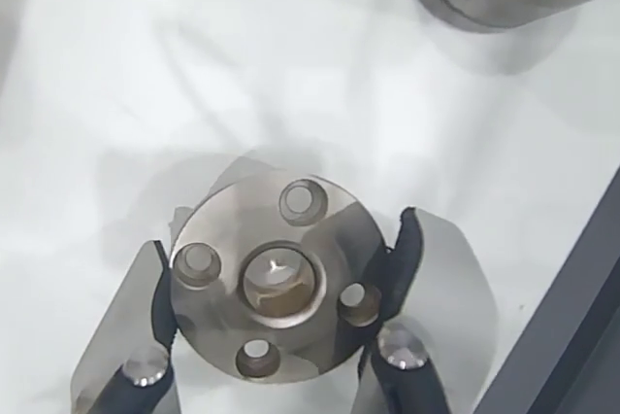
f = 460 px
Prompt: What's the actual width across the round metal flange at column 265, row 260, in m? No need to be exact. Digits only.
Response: 0.04

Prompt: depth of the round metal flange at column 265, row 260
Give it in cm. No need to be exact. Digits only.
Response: 11

